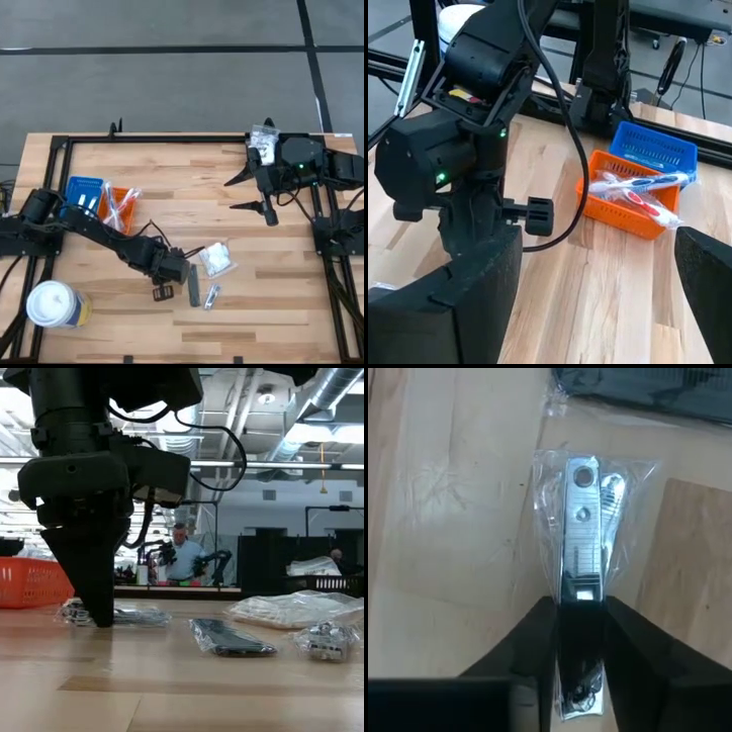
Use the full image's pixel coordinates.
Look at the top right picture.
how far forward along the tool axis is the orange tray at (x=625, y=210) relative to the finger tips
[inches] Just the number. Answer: 13.3
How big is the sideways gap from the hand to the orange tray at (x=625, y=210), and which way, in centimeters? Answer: right by 7.1
